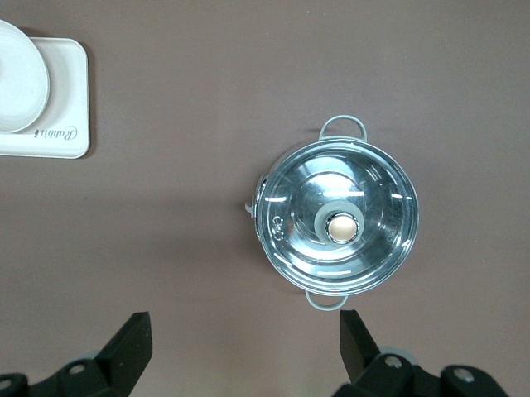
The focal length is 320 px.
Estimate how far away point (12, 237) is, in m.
0.654
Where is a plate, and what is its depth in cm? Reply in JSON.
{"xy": [16, 78], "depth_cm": 60.4}
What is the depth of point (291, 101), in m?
0.587
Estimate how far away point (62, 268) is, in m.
0.658
